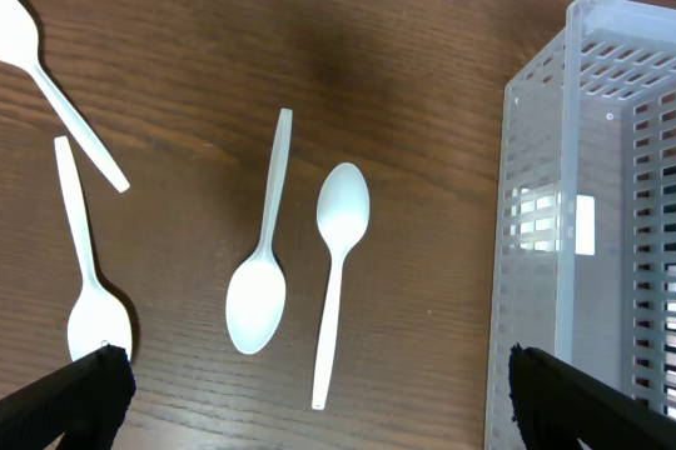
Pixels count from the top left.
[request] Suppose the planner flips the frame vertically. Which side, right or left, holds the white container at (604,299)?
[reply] Right.
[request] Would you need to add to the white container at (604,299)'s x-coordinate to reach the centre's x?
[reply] No.
